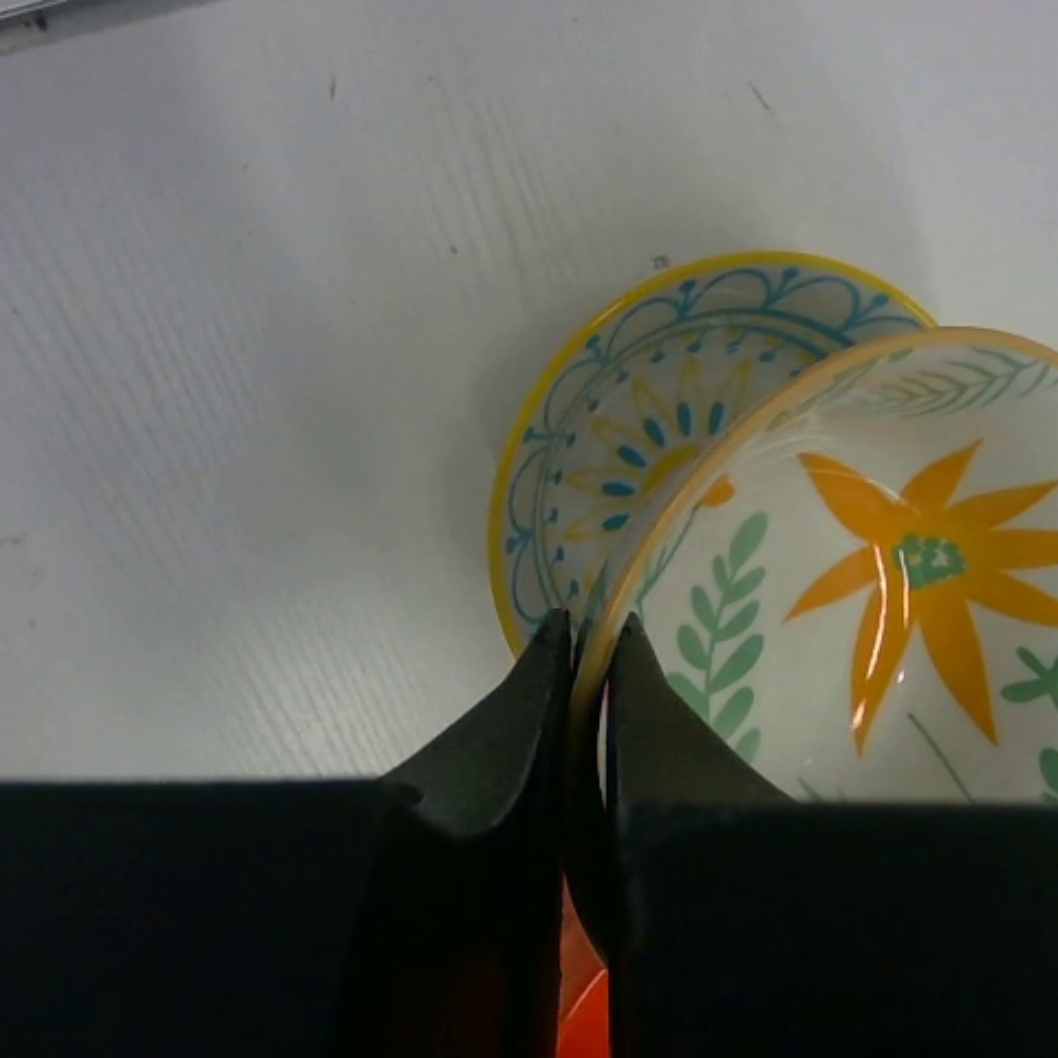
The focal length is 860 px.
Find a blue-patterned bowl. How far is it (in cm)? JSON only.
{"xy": [653, 380], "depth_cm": 21.6}
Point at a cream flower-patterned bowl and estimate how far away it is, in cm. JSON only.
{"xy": [902, 583], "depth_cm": 17.9}
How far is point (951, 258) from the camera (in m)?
0.246
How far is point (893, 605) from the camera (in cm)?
18.0
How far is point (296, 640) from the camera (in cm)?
21.9
